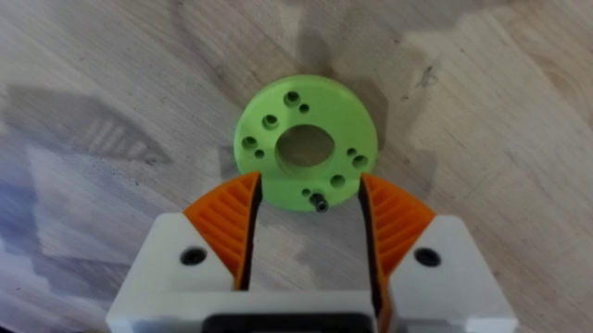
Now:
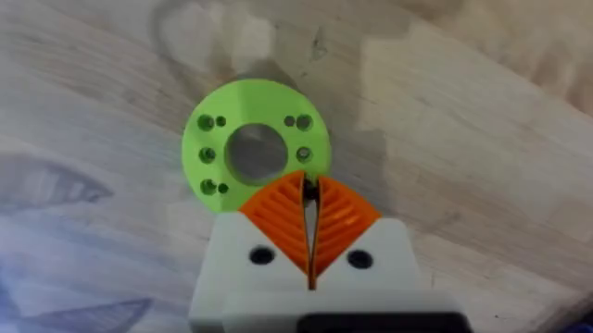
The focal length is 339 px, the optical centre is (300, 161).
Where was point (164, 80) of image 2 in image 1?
[262, 63]
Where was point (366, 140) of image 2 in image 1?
[440, 178]
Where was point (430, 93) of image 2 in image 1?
[521, 151]
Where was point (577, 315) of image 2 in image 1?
out of view
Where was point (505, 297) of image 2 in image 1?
out of view
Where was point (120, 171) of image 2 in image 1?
[186, 142]
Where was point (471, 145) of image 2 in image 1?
[540, 211]
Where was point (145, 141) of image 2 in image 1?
[221, 120]
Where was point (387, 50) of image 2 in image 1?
[497, 97]
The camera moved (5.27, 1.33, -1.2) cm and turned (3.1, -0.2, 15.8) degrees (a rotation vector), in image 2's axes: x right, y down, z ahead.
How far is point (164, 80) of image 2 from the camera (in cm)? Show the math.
Same point in image 1: (262, 63)
Lens distortion: small
With the camera's turn undone = (262, 63) rotated by (-3.1, 0.2, -15.8) degrees = (241, 96)
Disparity in x = 241 - 164 = 77 px
Pixels from centre = 241 - 300 = -59 px
Depth = (focal length × move right - pixels from centre × move ahead) / disparity = (339 × 5.27 - (-59) × (-1.2)) / 77 = (1786.53 - 70.8) / 77 = 1715.73 / 77 = 22.3 cm
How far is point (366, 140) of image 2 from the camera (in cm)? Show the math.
Same point in image 1: (440, 178)
Lens distortion: small
With the camera's turn undone = (440, 178) rotated by (-3.1, 0.2, -15.8) degrees = (443, 157)
Disparity in x = 443 - 366 = 77 px
Pixels from centre = 443 - 300 = 143 px
Depth = (focal length × move right - pixels from centre × move ahead) / disparity = (339 × 5.27 - 143 × (-1.2)) / 77 = (1786.53 - (-171.6)) / 77 = 1958.13 / 77 = 25.4 cm
